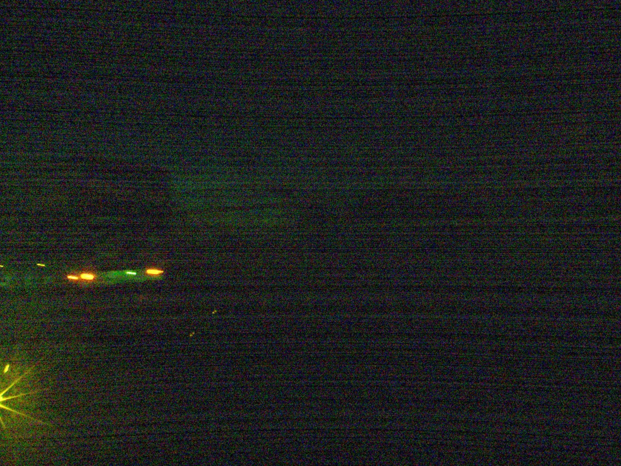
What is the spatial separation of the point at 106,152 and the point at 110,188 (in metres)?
0.85

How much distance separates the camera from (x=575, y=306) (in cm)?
881

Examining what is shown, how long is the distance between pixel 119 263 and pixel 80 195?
2164 millimetres

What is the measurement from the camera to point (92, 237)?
996cm

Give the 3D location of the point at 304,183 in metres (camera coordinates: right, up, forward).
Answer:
(-0.23, 1.97, 15.82)

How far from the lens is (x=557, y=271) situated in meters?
9.78

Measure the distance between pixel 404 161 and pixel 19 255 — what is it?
1259cm

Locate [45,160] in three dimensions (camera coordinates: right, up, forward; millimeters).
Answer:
(-7534, 1979, 11363)

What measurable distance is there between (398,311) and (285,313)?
2.51m

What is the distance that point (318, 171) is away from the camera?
15554 millimetres

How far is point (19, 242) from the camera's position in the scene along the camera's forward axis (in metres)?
12.1

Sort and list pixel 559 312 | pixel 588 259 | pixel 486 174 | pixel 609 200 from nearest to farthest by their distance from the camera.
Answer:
pixel 559 312
pixel 588 259
pixel 486 174
pixel 609 200

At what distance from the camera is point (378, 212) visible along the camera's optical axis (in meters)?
35.5

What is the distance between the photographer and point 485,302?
9.54 m

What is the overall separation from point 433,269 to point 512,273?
2.25 meters

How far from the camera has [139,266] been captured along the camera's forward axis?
39.9ft

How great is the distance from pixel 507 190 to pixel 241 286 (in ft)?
31.4

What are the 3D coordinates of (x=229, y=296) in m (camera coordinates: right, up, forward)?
(-2.35, -1.79, 11.37)

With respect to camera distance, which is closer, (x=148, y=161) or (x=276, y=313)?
(x=276, y=313)

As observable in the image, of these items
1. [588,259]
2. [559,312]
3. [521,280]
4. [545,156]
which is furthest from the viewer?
[545,156]

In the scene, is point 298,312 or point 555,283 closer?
point 298,312

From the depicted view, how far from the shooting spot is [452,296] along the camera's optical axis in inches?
420
